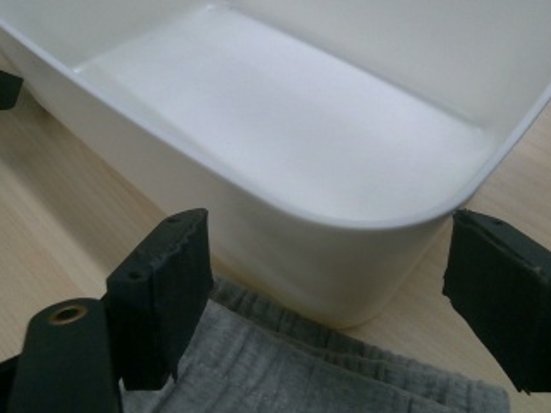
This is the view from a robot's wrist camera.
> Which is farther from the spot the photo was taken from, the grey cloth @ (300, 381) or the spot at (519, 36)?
The spot at (519, 36)
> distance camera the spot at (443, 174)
~21.6 cm
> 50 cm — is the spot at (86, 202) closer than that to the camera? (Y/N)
Y
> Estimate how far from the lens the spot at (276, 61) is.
~27.8 cm
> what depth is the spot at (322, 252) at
~9.0 cm
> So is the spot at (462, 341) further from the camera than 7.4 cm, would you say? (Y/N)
Y
